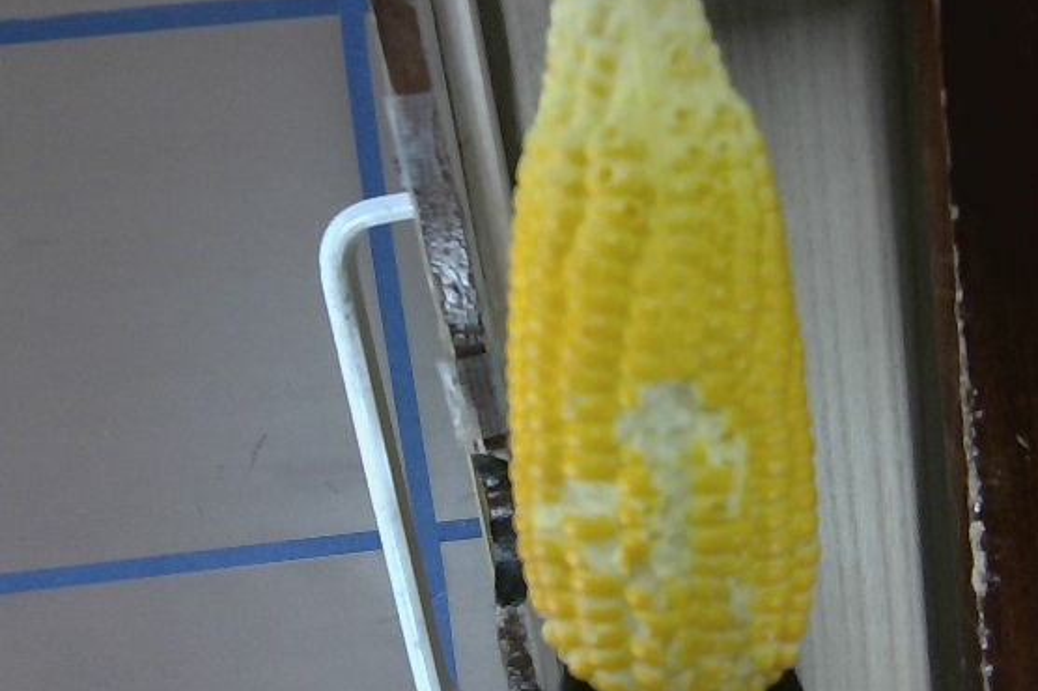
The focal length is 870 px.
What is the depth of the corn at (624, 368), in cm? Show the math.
Physical size: about 4.4 cm
Endpoints: (509, 375), (801, 359)
Size in pixels = sqrt((801 - 509)^2 + (375 - 359)^2) = 292 px
Depth = focal length * physical size / size in pixels = 870 * 4.4 / 292 = 13.1 cm
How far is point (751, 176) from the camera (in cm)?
12.2
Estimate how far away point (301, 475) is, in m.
0.40
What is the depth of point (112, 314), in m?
0.38
